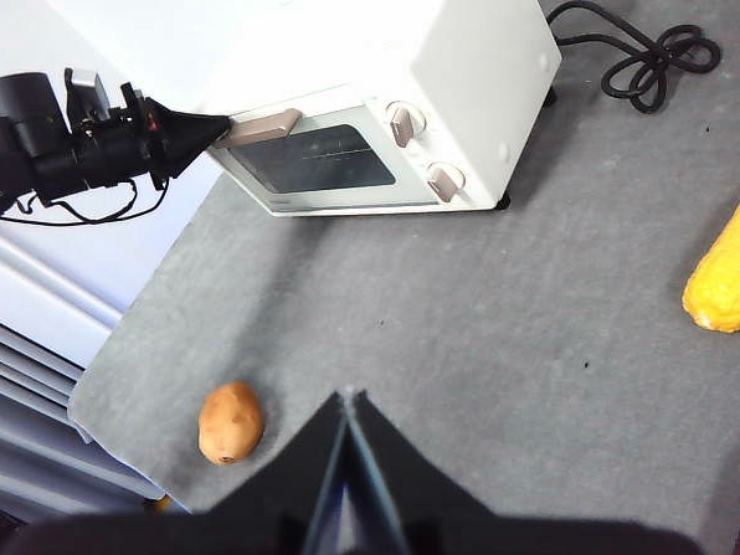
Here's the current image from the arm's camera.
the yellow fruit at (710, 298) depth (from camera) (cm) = 36.5
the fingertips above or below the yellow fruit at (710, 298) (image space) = below
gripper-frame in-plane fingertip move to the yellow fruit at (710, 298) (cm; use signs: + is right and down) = (+23.3, +6.1)
